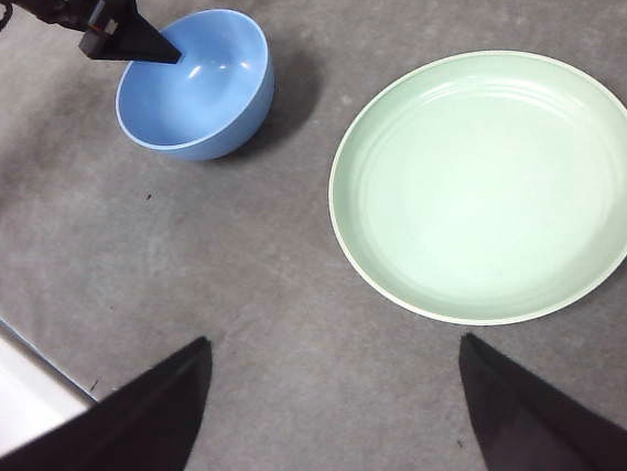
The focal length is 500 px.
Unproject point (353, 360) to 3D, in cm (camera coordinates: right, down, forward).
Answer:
(2.6, 8.1, 32.4)

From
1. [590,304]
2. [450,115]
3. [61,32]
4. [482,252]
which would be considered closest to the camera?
[590,304]

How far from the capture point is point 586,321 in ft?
0.948

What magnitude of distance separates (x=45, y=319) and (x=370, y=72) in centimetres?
33.4

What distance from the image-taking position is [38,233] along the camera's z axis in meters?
0.455

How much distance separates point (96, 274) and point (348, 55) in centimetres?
27.9

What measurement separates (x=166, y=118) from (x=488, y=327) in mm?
311

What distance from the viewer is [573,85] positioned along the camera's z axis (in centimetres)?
32.8

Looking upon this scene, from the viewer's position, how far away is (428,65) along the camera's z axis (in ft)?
1.197

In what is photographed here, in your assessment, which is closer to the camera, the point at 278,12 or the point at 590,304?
the point at 590,304

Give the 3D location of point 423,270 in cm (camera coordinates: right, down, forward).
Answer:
(7.3, 2.4, 32.8)

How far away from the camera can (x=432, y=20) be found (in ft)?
1.358

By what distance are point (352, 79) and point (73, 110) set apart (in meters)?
0.286

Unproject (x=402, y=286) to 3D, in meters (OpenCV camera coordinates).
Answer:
(0.059, 0.033, 0.324)

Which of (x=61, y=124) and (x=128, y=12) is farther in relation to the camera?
(x=61, y=124)

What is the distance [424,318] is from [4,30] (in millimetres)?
599

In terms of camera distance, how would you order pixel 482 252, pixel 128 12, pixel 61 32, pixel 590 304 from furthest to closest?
pixel 61 32, pixel 128 12, pixel 482 252, pixel 590 304

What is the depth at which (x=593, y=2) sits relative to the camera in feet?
1.222

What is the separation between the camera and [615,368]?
0.275 meters

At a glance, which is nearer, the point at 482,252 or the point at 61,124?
the point at 482,252

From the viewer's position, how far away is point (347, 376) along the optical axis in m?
0.321

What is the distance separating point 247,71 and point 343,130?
104mm

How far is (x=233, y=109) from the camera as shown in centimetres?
43.6
